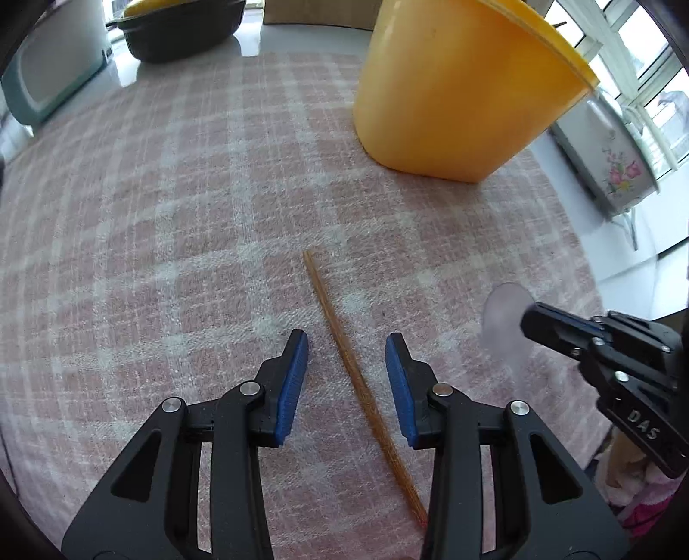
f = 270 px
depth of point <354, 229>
15.3 centimeters.
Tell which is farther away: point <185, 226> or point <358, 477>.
Point <185, 226>.
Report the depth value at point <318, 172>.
16.0 centimeters.
